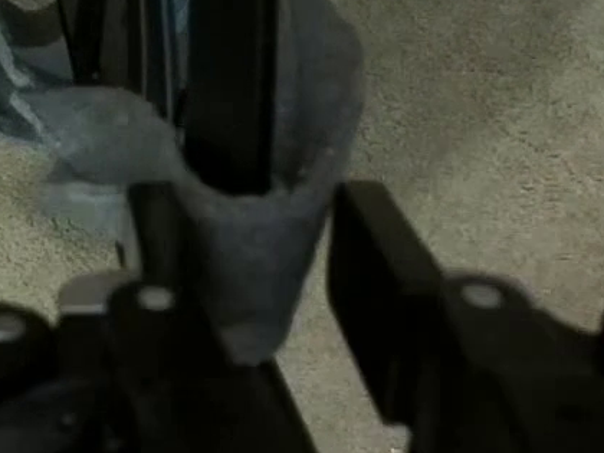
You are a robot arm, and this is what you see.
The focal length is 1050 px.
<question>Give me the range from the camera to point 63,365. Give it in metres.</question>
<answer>Close to 0.121 metres.</answer>
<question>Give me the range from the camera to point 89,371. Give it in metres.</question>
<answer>Close to 0.121 metres.</answer>
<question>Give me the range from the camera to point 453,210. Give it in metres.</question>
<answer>Close to 1.182 metres.</answer>
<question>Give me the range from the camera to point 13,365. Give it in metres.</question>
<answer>Close to 0.112 metres.</answer>
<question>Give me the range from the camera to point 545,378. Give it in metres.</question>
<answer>Close to 0.113 metres.</answer>
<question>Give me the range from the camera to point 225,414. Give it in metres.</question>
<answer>Close to 0.100 metres.</answer>
